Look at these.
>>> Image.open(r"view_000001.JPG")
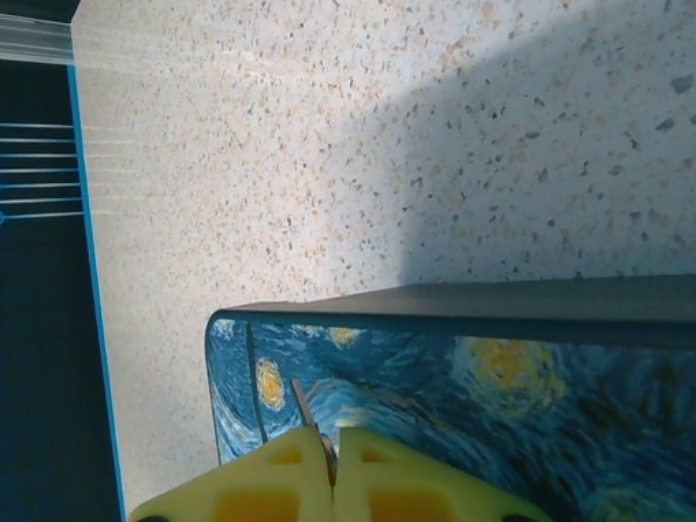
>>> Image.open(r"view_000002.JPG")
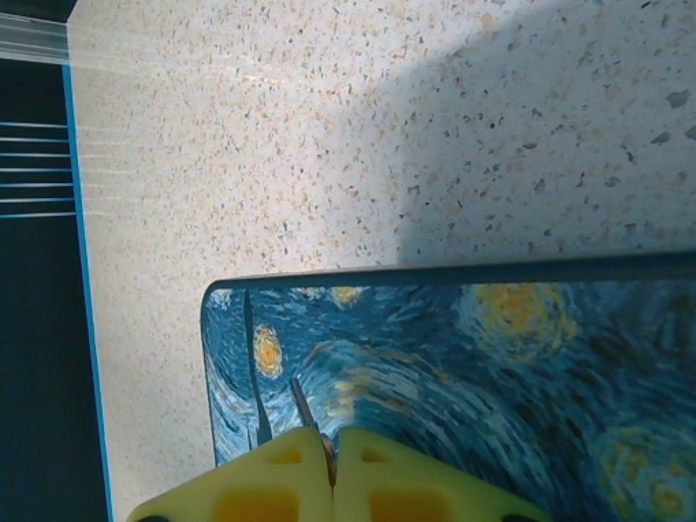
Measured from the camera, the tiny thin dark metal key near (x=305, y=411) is 11.2 centimeters away.
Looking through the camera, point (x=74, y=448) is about 65.1 centimeters away.
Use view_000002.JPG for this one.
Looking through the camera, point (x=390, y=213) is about 19.8 centimeters away.
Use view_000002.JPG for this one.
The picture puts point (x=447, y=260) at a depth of 17.8 centimeters.
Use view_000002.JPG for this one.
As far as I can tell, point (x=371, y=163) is 20.4 centimeters from the camera.
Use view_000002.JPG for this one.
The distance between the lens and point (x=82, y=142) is 57.2 centimeters.
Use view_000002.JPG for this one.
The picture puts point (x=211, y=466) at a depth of 35.3 centimeters.
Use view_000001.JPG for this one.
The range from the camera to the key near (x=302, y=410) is 11.4 centimeters.
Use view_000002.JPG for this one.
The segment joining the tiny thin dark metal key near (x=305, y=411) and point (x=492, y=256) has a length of 8.1 centimeters.
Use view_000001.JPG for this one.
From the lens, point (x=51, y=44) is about 62.6 centimeters away.
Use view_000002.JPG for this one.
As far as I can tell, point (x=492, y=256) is 16.4 centimeters from the camera.
